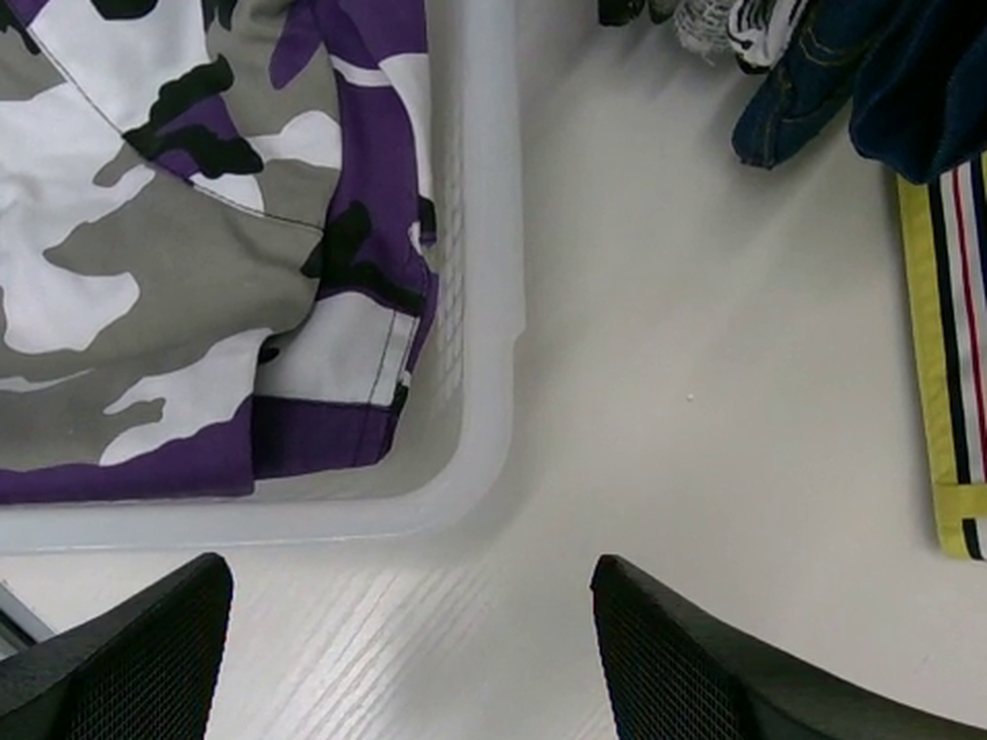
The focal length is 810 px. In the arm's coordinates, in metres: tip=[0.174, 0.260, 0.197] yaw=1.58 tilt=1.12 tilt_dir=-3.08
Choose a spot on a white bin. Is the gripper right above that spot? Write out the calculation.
White bin: at (454, 440)
Spot straight below the gripper: (464, 619)
Error right in the picture: about 0.002 m
Error up in the picture: about 0.047 m
Picture right, in the arm's axes = (cos(yaw), sin(yaw)) = (cos(1.58), sin(1.58)) = (-0.009, 1.000)
Picture up, in the arm's axes = (-sin(yaw), cos(yaw)) = (-1.000, -0.009)
Move = error right * picture right + error up * picture up = 0.002 * (-0.009, 1.000) + 0.047 * (-1.000, -0.009) = (-0.047, 0.002) m
Target = tip + move = (0.174, 0.260) + (-0.047, 0.002) = (0.127, 0.262) m
Length of the move = sqrt((-0.047)^2 + 0.002^2) = 0.047 m
Lined up (within 0.02 m)? 0.047 >= 0.02, so no
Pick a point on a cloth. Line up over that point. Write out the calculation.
Cloth: at (114, 213)
Spot straight below the gripper: (464, 619)
Error right in the picture: about -0.129 m
Error up in the picture: about 0.151 m
Picture right, in the arm's axes = (cos(yaw), sin(yaw)) = (cos(1.58), sin(1.58)) = (-0.009, 1.000)
Picture up, in the arm's axes = (-sin(yaw), cos(yaw)) = (-1.000, -0.009)
Move = error right * picture right + error up * picture up = -0.129 * (-0.009, 1.000) + 0.151 * (-1.000, -0.009) = (-0.150, -0.130) m
Target = tip + move = (0.174, 0.260) + (-0.150, -0.130) = (0.024, 0.130) m
Length of the move = sqrt((-0.150)^2 + (-0.130)^2) = 0.198 m
Lined up before the move (within 0.02 m)? 0.198 >= 0.02, so no
